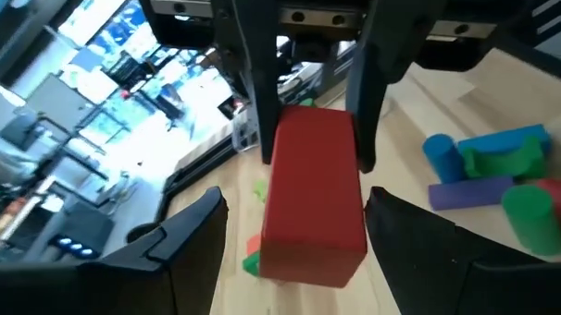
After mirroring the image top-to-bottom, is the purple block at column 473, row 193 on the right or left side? right
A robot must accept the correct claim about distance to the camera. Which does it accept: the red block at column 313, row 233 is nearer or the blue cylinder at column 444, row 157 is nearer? the red block is nearer
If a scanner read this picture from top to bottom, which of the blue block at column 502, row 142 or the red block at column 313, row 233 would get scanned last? the red block
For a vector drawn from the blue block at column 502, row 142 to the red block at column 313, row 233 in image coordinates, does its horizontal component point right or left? left
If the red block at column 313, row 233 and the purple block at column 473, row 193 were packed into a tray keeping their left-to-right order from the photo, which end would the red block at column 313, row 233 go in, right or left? left
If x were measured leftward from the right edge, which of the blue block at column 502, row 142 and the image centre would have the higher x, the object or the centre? the centre
